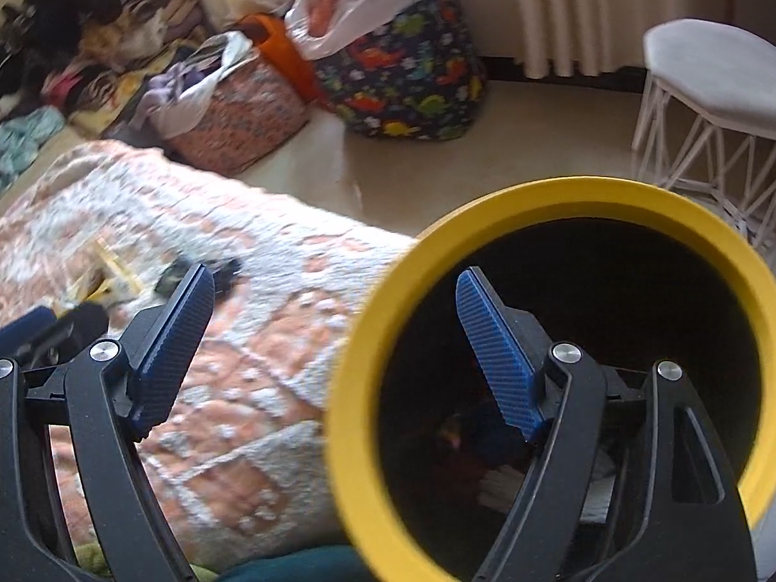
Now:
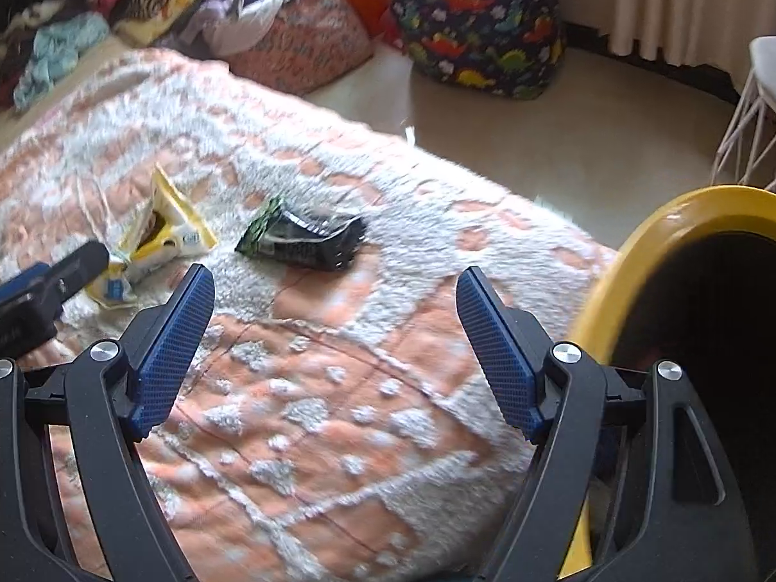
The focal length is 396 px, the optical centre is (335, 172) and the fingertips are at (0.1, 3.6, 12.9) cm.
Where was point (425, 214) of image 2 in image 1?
[282, 249]
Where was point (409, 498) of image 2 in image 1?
[270, 457]
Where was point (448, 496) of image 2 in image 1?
[304, 459]
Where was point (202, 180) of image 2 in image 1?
[132, 245]
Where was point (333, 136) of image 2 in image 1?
[227, 200]
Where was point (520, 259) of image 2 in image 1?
[355, 274]
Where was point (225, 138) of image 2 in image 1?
[149, 211]
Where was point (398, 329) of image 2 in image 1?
[258, 333]
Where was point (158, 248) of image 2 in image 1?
[100, 296]
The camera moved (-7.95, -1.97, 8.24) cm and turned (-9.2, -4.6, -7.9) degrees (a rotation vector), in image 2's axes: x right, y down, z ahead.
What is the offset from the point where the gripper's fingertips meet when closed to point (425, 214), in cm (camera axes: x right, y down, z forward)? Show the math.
Same point in image 1: (282, 249)
Lens distortion: small
Corrected for the turn = (282, 249) rotated by (9.2, 4.6, 7.9) degrees = (309, 179)
Shift in x = 309 - 425 = -116 px
Pixels from centre = 309 - 335 = -26 px
Depth = (focal length * move right - pixels from centre * move ahead) / shift = (396 * (-7.95) - (-26) * 8.24) / (-116) = (-3148.2 - (-214.24)) / (-116) = -2933.96 / (-116) = 25.3 cm
Right of the camera ~ 5.9 cm
Down from the camera ~ 2.8 cm
From the fingertips = (right, down, depth) - fingertips = (5.9, 2.8, 25.3) - (0.1, 3.6, 12.9) = (5.8, -0.8, 12.4) cm
Between the fingers? no
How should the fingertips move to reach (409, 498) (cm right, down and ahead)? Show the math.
Same point in image 1: (270, 457)
Lens distortion: too large to triangulate
Depth ~ 13.6 cm
Right of the camera ~ 3.5 cm
Down from the camera ~ 15.4 cm
From the fingertips = (right, down, depth) - fingertips = (3.5, 15.4, 13.6) - (0.1, 3.6, 12.9) = (3.4, 11.8, 0.7) cm
Between the fingers? no
